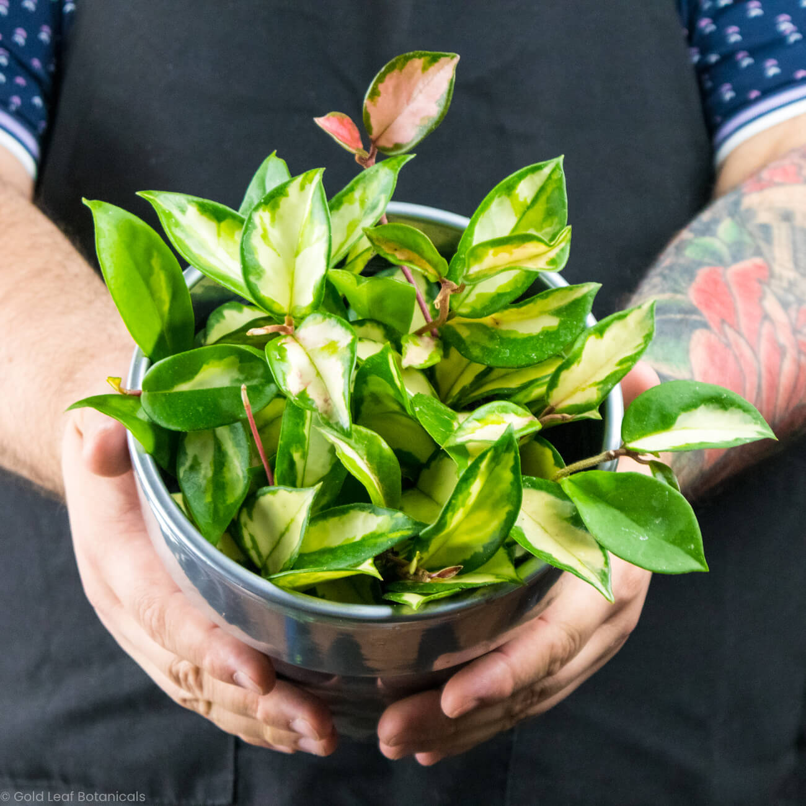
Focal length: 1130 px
Please tell me the depth of the variegated leaf located at [144, 281] as seen from the camera. Use a full sentence. The variegated leaf located at [144, 281] is at a depth of 385mm.
Would you mind estimating how wide the silver metal pot is? Use a full sentence. The physical width of the silver metal pot comes out to 166mm.
Estimate how far the variegated leaf located at [144, 281] lies from the variegated hoya plant located at [398, 380] in the physical scene. Use a full sentence. The segment joining the variegated hoya plant located at [398, 380] and the variegated leaf located at [144, 281] has a length of 98mm.
